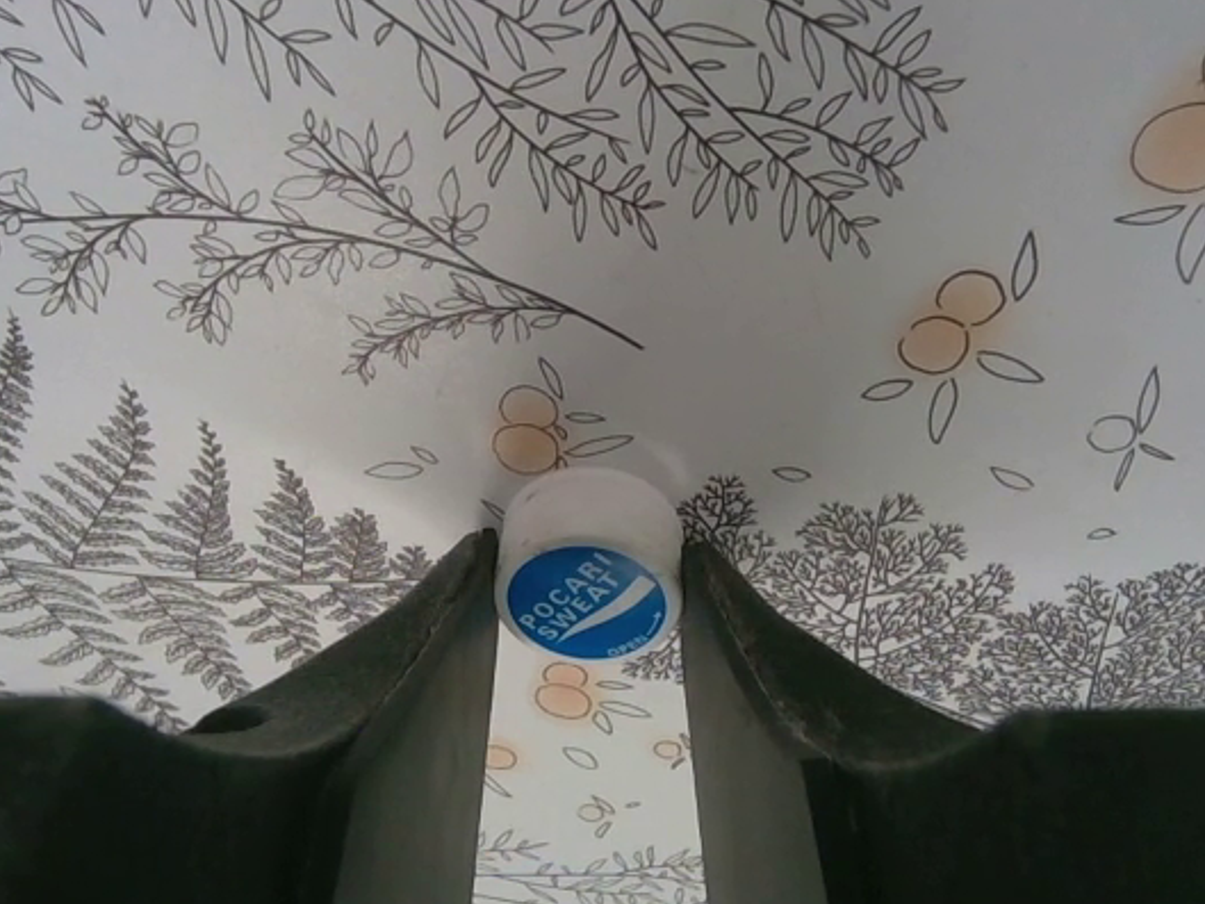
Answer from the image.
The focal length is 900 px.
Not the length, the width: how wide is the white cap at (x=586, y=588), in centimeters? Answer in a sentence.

Edge to edge, the white cap at (x=586, y=588) spans 2.7 cm.

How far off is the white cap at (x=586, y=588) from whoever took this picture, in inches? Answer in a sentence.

From the viewpoint of this photo, the white cap at (x=586, y=588) is 5.3 in away.

